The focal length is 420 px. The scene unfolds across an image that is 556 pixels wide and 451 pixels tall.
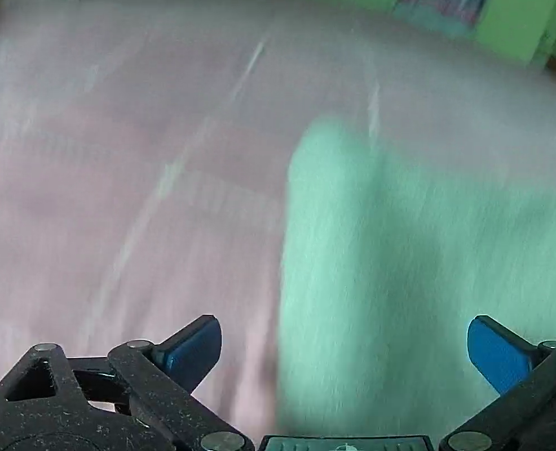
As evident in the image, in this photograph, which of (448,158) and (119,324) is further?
(448,158)

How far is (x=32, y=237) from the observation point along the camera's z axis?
0.205m

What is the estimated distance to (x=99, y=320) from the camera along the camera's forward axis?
0.176 meters

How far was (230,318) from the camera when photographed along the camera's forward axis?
0.194m

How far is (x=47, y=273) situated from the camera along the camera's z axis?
19.0 centimetres

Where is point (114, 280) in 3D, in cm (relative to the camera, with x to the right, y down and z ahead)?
(-8.1, 2.7, 19.7)

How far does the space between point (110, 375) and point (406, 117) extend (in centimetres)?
43.4

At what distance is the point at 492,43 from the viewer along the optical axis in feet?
5.427

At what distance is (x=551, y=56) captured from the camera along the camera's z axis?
199.7 centimetres

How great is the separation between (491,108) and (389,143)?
1.048 ft

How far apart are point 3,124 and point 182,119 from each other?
161 mm

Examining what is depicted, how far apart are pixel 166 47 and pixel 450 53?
2.253 ft

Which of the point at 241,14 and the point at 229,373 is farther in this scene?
the point at 241,14

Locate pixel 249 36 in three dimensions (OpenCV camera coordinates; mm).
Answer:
(-49, -274, 574)

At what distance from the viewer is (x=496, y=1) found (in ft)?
5.028

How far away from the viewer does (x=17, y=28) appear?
1.525 feet

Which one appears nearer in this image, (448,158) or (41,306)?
(41,306)

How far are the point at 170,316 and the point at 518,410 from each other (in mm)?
154

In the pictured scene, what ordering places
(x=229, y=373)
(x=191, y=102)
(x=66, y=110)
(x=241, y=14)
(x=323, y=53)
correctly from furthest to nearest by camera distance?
1. (x=241, y=14)
2. (x=323, y=53)
3. (x=191, y=102)
4. (x=66, y=110)
5. (x=229, y=373)

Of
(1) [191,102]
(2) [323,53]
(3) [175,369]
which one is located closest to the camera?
(3) [175,369]

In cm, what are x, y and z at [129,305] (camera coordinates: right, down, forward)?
(-7.0, 3.7, 18.7)

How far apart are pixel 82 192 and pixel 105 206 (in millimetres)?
22

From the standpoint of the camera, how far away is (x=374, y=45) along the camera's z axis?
711 mm
